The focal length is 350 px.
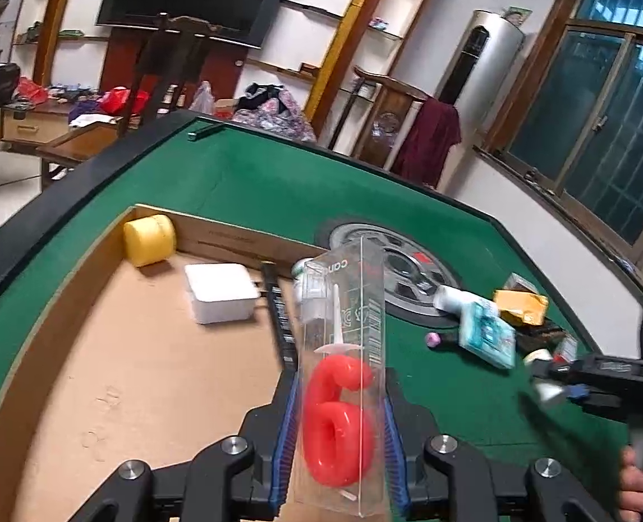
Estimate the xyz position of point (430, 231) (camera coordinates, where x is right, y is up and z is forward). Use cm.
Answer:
(20.3, 5.7, 62.7)

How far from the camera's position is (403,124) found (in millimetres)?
1401

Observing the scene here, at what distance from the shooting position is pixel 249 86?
1.99 metres

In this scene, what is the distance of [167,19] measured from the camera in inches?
28.50

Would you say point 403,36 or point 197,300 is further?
point 403,36

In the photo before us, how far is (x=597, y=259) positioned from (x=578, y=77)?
124.0 cm

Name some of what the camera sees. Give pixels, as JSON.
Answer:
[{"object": "clear candle pack", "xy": [346, 394]}]

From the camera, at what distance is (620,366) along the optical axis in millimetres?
194

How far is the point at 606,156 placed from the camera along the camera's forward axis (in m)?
1.30

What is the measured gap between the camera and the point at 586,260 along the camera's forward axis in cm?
118.2

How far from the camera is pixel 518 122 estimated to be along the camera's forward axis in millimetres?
1907

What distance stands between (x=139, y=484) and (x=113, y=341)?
0.19 m

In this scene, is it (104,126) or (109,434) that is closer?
(109,434)

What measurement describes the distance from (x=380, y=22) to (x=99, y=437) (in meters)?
2.42

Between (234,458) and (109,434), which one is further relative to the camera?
(109,434)

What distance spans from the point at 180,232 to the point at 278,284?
10.8cm

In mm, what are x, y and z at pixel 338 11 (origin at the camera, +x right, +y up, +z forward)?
(85, 1688, 1879)

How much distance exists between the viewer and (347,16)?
6.123ft
